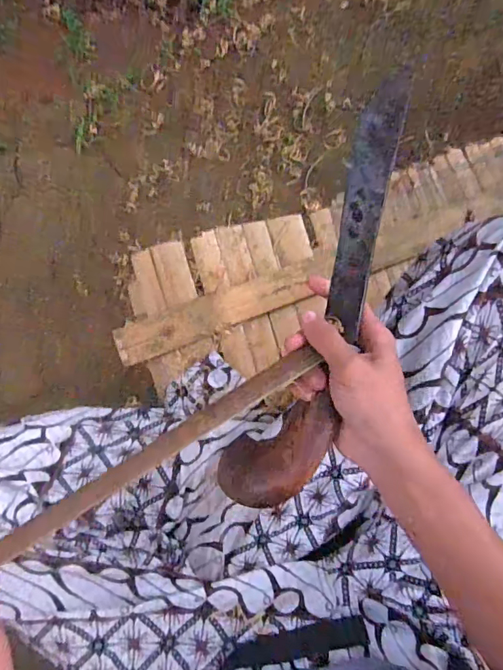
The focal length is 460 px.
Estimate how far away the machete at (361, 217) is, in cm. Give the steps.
Edges: (411, 77), (236, 503)
True size ≈ 36.6 cm
Apparent size = √((411 − 236)² + (503 − 77)²) = 461 px
Distance from the camera = focal length × true size / apparent size = 460 × 36.6 / 461 = 36.5 cm
